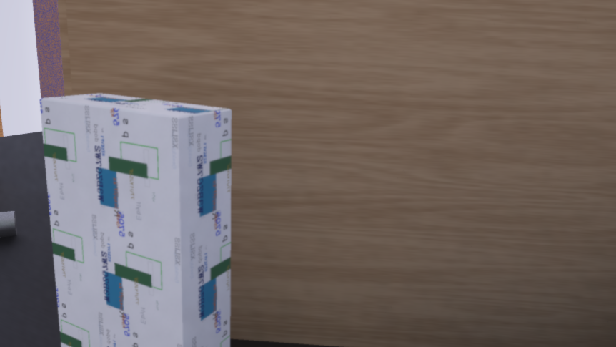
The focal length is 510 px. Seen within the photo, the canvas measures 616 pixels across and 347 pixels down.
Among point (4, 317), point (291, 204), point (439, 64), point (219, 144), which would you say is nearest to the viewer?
point (219, 144)

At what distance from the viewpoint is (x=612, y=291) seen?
0.35 metres

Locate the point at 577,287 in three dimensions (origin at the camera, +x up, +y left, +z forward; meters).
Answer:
(-0.079, -0.188, 0.354)

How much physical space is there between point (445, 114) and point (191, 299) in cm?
19.6

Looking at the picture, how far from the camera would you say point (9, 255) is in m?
0.50

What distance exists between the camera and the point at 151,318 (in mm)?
250

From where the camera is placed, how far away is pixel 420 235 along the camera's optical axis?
13.82 inches

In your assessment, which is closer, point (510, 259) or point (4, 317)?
point (510, 259)

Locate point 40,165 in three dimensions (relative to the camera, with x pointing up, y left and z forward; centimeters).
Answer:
(1.3, 44.6, 83.9)

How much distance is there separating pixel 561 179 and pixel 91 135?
0.948 ft

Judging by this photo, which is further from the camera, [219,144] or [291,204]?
[291,204]

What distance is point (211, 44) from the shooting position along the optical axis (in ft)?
1.07

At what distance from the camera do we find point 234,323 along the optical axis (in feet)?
1.23

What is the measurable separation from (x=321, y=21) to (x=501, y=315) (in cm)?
24.0

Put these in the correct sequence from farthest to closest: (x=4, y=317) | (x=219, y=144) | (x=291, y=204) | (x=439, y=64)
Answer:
(x=4, y=317), (x=291, y=204), (x=439, y=64), (x=219, y=144)

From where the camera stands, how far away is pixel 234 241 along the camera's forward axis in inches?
14.16

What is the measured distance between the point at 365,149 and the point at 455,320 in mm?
142

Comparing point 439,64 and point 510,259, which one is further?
point 510,259

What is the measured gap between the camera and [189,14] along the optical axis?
0.32 metres

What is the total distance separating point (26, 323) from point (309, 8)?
315 mm

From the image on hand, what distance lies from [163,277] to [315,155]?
0.14 m

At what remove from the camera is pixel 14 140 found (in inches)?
40.14

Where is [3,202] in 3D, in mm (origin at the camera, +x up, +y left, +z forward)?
(-37, 395, 655)
